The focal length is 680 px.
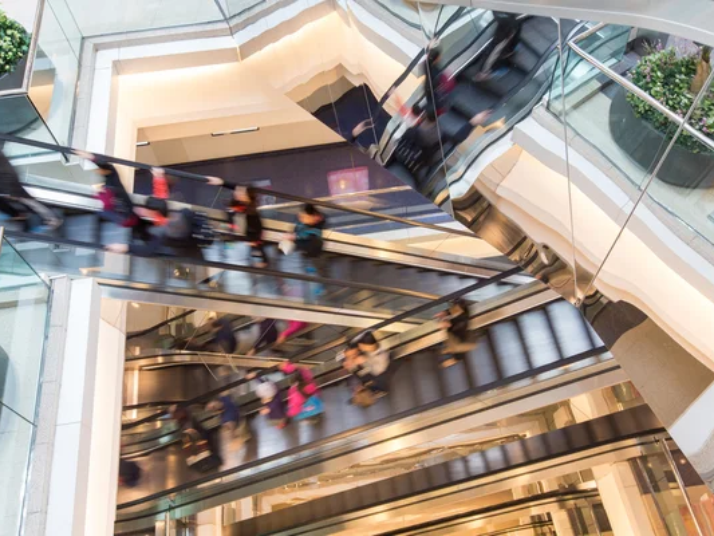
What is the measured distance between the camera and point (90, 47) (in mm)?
9774

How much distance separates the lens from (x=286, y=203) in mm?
8186

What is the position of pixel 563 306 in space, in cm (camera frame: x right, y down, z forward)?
(195, 36, 648)

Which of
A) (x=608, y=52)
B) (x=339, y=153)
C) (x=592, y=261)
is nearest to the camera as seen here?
(x=608, y=52)

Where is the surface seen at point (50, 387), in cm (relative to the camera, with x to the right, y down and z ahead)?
(-251, 98, 550)

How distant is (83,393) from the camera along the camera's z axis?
5.76 meters

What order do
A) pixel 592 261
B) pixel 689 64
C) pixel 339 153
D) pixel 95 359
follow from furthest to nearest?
pixel 339 153
pixel 95 359
pixel 592 261
pixel 689 64

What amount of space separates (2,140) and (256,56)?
10.6 feet

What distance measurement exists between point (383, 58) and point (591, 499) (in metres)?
7.94

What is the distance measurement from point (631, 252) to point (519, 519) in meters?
10.1

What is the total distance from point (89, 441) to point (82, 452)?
0.72ft

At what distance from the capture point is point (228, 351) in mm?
10271

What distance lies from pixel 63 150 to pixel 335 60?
338 cm

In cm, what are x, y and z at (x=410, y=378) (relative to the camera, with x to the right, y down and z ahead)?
(54, 112, 693)

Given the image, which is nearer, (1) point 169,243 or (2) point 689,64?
(2) point 689,64

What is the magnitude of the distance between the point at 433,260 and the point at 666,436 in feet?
10.6

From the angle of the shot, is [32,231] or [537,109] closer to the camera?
[537,109]

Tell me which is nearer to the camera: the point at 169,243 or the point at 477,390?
the point at 477,390

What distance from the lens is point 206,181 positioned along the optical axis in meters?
7.90

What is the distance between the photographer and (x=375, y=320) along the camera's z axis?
7925 millimetres

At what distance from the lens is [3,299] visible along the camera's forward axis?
15.9 ft

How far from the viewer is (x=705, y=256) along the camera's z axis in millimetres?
1592

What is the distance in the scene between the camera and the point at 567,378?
6201 millimetres
